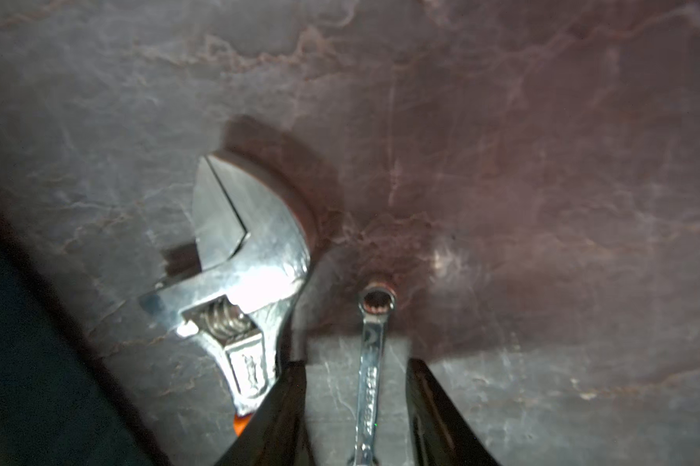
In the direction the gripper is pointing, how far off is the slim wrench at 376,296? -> Estimated 0.8 centimetres.
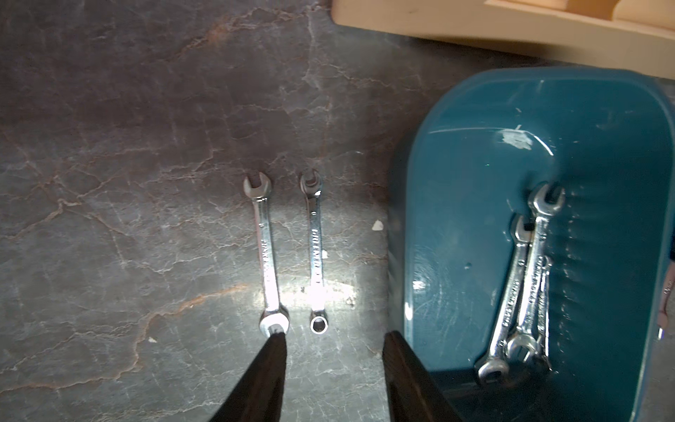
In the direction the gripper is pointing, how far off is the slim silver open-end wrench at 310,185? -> Estimated 10.3 centimetres.
